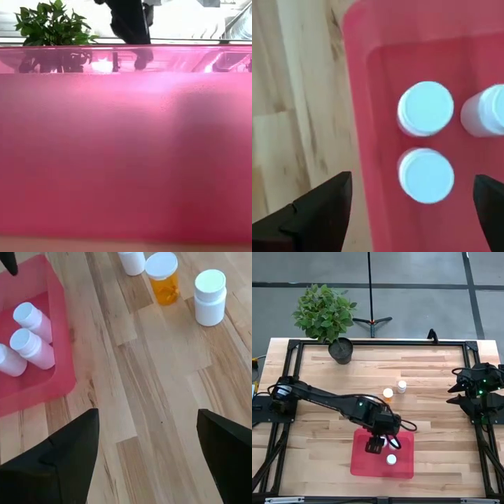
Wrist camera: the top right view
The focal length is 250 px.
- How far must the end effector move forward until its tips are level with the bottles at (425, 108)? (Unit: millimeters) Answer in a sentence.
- The forward offset of the bottles at (425, 108) from the gripper's fingertips along the gripper's pointing direction is 76 millimeters.
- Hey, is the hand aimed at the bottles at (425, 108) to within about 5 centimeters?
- yes
